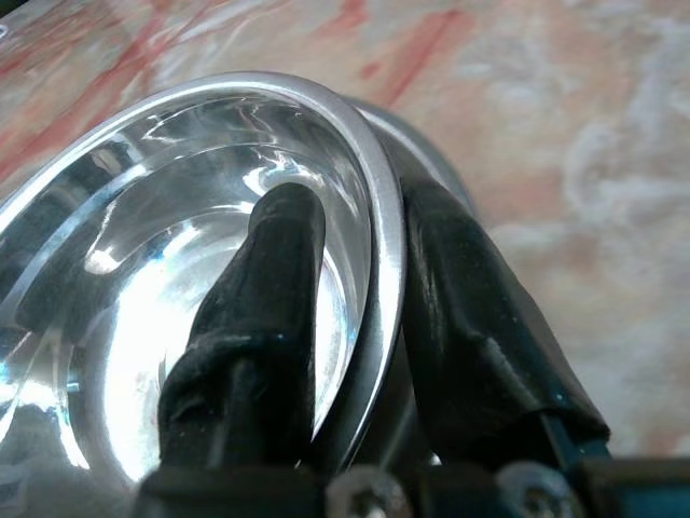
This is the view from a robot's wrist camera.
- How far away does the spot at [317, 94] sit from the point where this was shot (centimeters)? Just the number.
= 11.5
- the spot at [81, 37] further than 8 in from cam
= Yes
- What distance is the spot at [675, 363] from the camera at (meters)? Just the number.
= 0.099
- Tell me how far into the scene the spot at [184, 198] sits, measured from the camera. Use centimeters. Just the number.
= 15.9
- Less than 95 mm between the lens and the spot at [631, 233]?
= No
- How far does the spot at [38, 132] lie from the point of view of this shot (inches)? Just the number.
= 13.7
